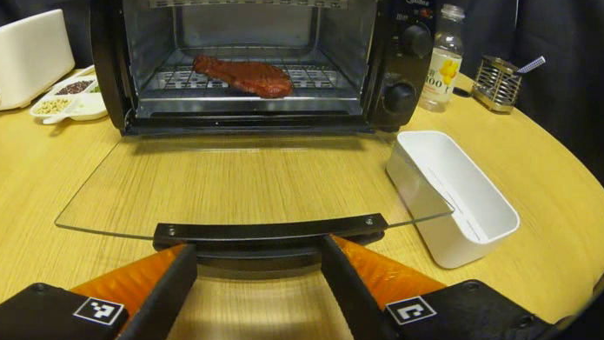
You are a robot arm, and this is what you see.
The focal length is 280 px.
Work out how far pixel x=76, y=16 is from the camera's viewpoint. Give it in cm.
Looks like 34.8 centimetres.

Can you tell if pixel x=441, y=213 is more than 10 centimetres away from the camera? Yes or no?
Yes

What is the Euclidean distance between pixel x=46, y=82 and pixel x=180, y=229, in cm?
Best guess: 43.0 centimetres.

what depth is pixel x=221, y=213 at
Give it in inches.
8.2 inches or so.

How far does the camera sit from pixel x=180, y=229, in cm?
Maybe 15.4 centimetres.

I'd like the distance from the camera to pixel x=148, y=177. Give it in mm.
224 millimetres from the camera.

